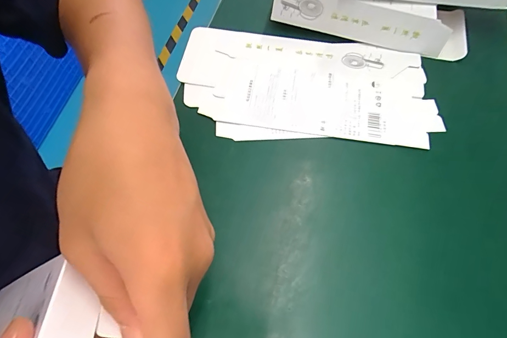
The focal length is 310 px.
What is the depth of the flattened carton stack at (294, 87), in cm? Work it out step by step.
Edge pixels: (177, 79), (435, 106)
Physical size ≈ 30.3 cm
Size in the image = √((435 − 177)² + (106 − 79)²) = 259 px
Distance from the camera = focal length × physical size ÷ size in the image = 310 × 30.3 ÷ 259 = 36.3 cm
